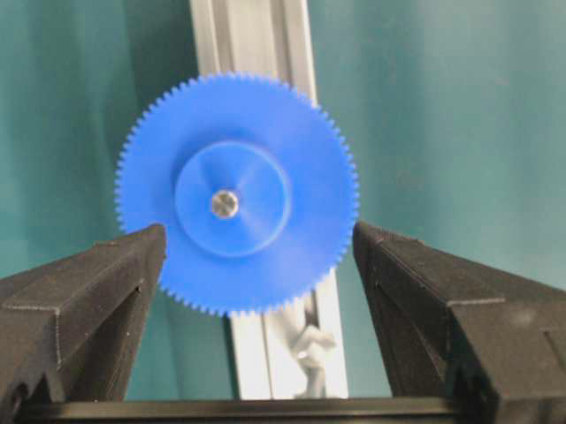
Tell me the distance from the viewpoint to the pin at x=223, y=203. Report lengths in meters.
approximately 0.243 m
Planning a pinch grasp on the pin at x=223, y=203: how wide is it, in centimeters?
approximately 1.1 cm
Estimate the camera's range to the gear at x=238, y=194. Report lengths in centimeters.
approximately 25.4 cm
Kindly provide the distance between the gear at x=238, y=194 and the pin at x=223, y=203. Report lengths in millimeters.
approximately 13 mm
